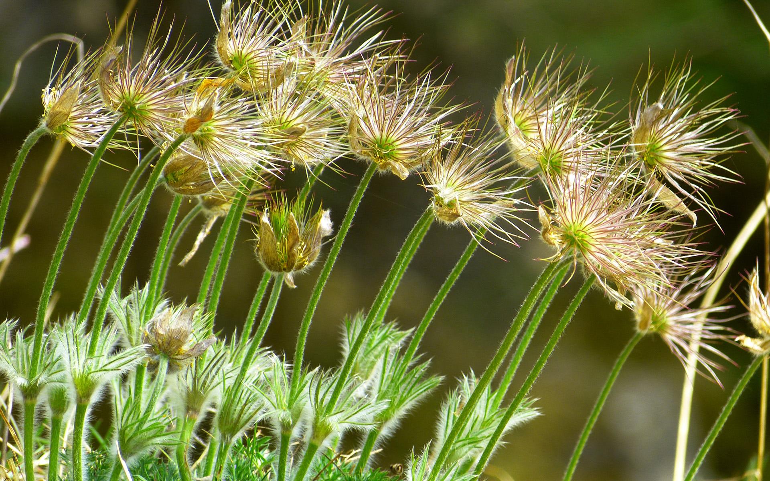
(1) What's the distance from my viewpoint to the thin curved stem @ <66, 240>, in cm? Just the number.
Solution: 28.7
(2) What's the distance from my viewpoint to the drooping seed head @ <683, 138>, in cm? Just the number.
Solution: 31.7
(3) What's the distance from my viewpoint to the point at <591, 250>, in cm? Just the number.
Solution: 28.1
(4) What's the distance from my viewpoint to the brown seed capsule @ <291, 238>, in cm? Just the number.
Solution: 28.7
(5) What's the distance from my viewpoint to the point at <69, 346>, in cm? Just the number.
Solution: 29.6
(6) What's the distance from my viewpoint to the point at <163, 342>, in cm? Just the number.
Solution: 29.0
